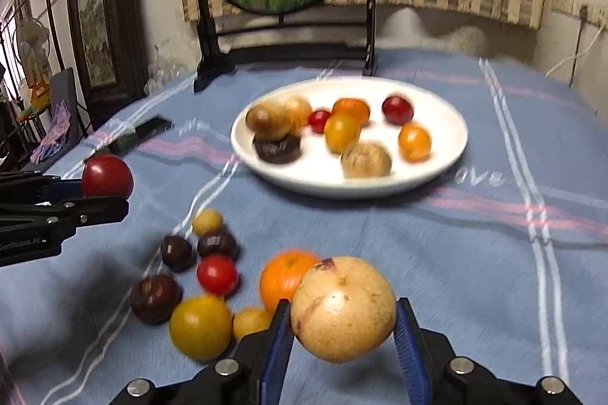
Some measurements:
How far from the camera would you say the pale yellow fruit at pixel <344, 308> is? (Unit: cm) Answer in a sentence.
The depth of the pale yellow fruit at pixel <344, 308> is 10.1 cm.

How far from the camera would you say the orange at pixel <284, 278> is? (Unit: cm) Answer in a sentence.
The depth of the orange at pixel <284, 278> is 17.5 cm.

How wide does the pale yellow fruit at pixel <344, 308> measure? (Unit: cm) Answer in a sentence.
In reality, the pale yellow fruit at pixel <344, 308> is 3.8 cm wide.

